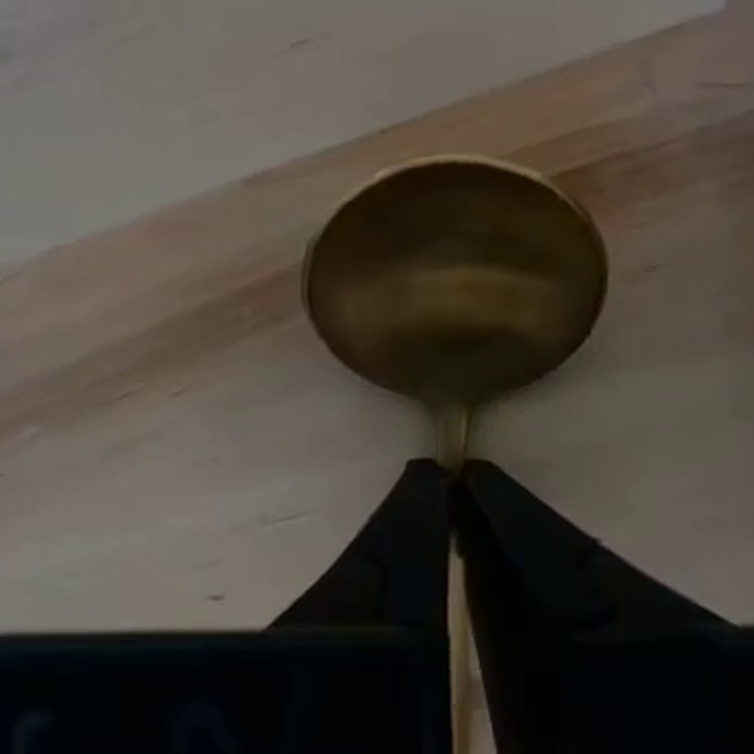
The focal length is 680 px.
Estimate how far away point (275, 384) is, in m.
0.10
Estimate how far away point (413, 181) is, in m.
0.09
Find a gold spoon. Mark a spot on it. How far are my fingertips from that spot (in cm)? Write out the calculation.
Where the fingertips would meet: pixel (457, 502), depth ≈ 11.0 cm
Gold spoon: pixel (457, 264), depth ≈ 8.9 cm
Ahead = object depth - fingertip depth = 8.9 - 11.0 = -2.1 cm
Right of the fingertips ≈ -0.2 cm
Down from the fingertips ≈ -3.5 cm
Straight-line distance = √(ahead² + right² + down²) = √((-2.1)² + (-0.2)² + (-3.5)²) = 4.1 cm
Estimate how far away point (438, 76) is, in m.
0.09
